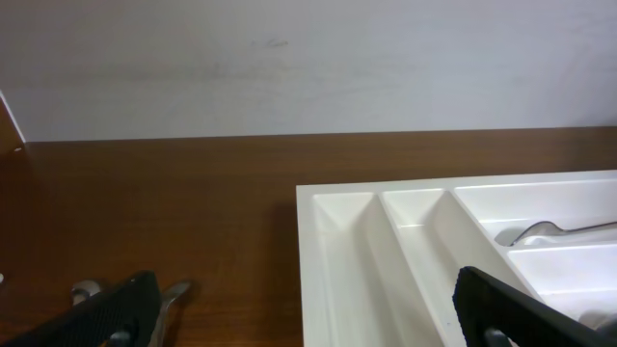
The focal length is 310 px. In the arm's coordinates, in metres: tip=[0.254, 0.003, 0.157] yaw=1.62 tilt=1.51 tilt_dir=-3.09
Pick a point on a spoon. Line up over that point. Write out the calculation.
Spoon: at (545, 227)
Going straight down, the gripper lands: below the image
Error right in the image ≈ 0.273 m
Error up in the image ≈ 0.216 m
Image right, in the arm's axes = (cos(yaw), sin(yaw)) = (cos(1.62), sin(1.62)) = (-0.049, 0.999)
Image up, in the arm's axes = (-sin(yaw), cos(yaw)) = (-0.999, -0.049)
Move = error right · image right + error up · image up = 0.273 · (-0.049, 0.999) + 0.216 · (-0.999, -0.049) = (-0.229, 0.262) m
New position = tip + move = (0.254, 0.003) + (-0.229, 0.262) = (0.025, 0.265) m
Distance to move = √((-0.229)² + 0.262²) = 0.348 m
Lined up before the move (within 0.02 m)? 0.348 ≥ 0.02, so no
